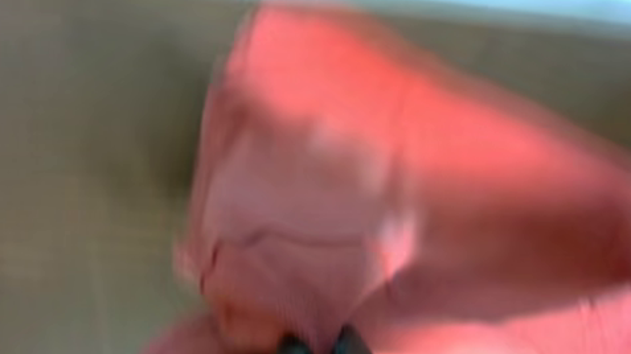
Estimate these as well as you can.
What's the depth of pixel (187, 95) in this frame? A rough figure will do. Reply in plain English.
It's 480mm away.
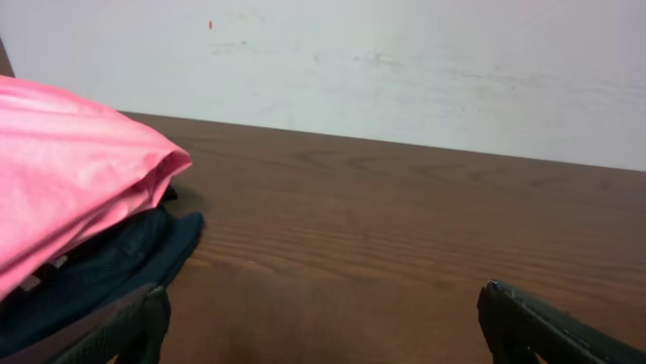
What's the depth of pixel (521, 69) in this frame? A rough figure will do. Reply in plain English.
It's 554mm away.
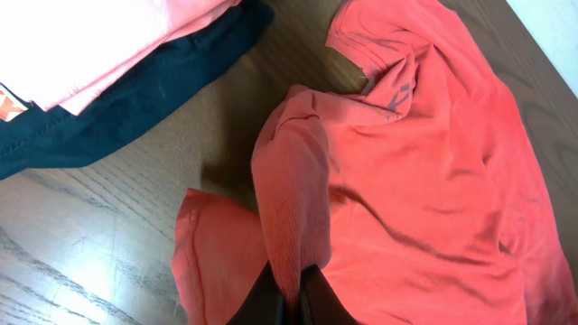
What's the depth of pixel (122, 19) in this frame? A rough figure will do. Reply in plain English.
It's 167mm away.
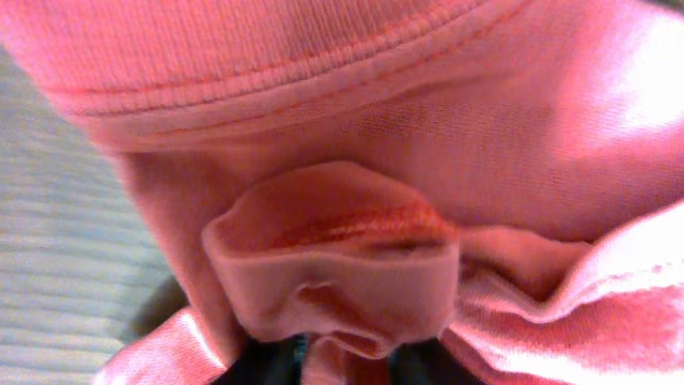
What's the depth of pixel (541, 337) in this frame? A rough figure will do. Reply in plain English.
It's 106mm away.
